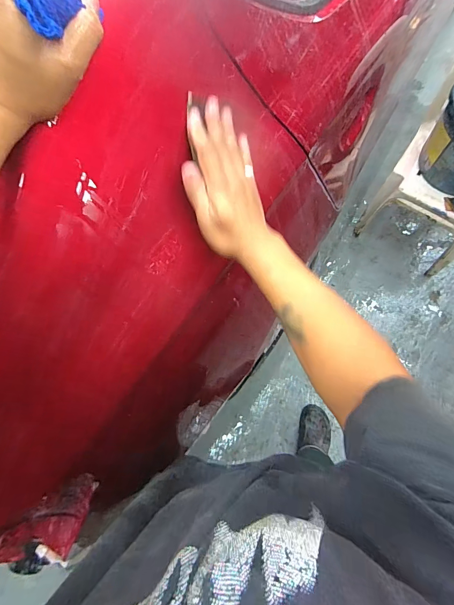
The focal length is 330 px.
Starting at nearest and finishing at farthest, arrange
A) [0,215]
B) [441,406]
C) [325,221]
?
[0,215], [325,221], [441,406]

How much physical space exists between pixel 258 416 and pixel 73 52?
1315 mm

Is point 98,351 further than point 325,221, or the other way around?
point 325,221

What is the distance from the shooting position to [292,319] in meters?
0.37

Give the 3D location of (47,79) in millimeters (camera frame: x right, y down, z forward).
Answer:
(-135, -172, 242)

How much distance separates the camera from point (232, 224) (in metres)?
0.38

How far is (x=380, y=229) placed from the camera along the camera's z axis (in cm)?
148.4

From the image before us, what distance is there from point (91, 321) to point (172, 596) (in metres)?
0.26

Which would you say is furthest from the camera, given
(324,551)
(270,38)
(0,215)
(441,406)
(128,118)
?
(441,406)

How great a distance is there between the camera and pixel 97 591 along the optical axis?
0.941 ft

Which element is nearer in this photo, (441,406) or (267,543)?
(267,543)

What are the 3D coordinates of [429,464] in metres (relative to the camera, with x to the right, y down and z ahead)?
(0.144, 0.112, 0.232)

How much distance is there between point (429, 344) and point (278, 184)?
1201mm

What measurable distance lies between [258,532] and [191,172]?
342 mm

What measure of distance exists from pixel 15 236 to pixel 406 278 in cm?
145.9

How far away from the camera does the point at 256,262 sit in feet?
1.26

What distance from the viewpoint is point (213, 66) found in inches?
23.87

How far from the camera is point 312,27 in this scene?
0.44 m

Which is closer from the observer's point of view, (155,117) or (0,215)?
(0,215)

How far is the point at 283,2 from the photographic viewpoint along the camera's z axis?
15.89 inches

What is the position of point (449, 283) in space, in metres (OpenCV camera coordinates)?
(1.009, -0.095, 1.376)

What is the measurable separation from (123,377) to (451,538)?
365mm

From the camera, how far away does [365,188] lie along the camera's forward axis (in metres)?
1.61
